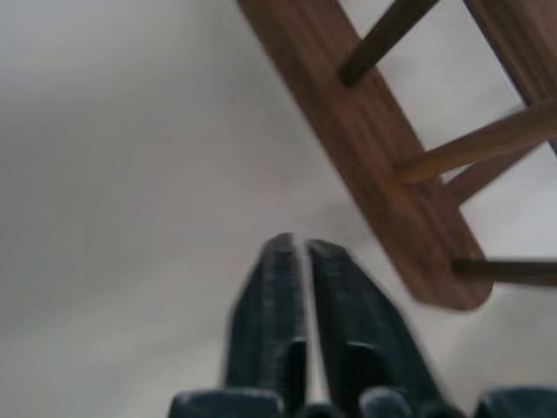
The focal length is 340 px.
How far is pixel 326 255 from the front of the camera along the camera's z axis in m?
0.085

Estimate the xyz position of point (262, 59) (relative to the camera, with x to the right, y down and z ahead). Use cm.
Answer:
(-0.5, -6.0, 13.8)

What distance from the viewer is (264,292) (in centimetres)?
7.0

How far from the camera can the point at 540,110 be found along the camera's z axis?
0.072 m

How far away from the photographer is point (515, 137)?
0.251 feet

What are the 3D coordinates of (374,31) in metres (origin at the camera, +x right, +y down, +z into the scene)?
(0.028, -0.049, 0.094)

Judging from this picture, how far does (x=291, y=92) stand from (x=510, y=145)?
79 mm

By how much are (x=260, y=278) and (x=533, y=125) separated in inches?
2.62

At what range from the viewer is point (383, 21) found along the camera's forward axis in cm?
8.9

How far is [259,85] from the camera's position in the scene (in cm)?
13.6

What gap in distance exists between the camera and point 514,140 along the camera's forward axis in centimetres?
7.7

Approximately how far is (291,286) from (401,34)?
7.0 centimetres

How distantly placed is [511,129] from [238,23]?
107mm

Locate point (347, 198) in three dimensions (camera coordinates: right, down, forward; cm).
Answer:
(3.0, -0.4, 13.9)

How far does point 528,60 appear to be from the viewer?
13.0cm

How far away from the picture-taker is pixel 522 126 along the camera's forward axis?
74 mm
